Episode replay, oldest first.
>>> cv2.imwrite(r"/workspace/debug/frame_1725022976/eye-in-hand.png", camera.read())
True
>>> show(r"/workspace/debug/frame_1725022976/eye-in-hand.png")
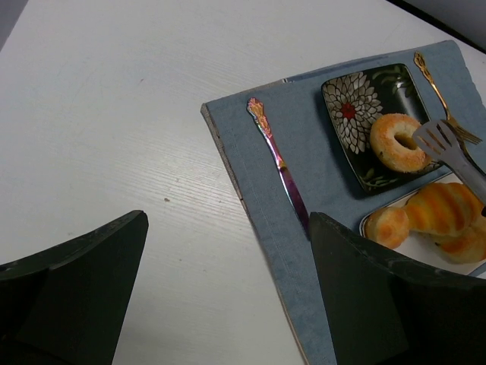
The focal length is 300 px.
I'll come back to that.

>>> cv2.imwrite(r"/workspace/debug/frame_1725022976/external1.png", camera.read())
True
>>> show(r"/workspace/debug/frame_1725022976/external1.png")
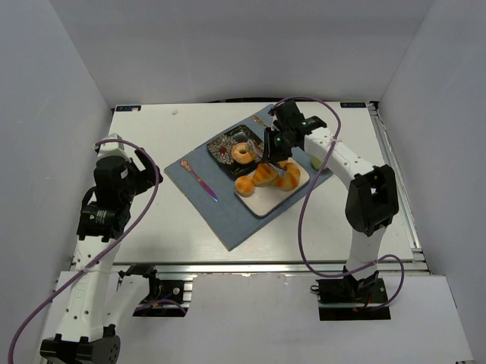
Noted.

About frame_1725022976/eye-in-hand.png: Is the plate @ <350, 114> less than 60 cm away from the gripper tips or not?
Yes
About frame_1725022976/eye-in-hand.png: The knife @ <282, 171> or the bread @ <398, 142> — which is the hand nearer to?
The knife
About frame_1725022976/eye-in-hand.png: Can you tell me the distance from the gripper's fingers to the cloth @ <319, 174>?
Roughly 33.5 cm
